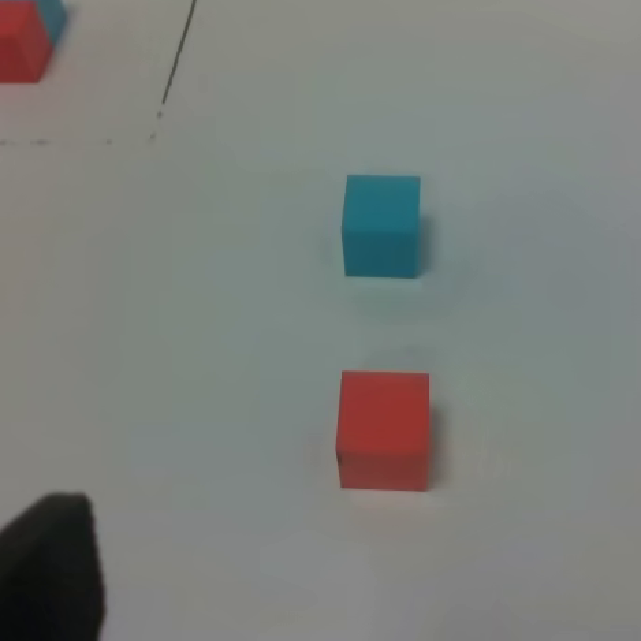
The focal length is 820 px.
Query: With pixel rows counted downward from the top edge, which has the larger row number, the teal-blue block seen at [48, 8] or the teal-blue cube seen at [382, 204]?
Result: the teal-blue cube
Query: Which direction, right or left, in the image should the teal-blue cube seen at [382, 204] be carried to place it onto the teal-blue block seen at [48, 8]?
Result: left
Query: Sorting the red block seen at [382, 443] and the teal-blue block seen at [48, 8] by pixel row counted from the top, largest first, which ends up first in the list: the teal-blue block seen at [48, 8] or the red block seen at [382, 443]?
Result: the red block
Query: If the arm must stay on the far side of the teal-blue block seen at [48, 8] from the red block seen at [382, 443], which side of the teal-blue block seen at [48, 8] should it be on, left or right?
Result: left
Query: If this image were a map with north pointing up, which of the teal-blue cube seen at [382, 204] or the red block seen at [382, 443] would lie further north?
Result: the teal-blue cube
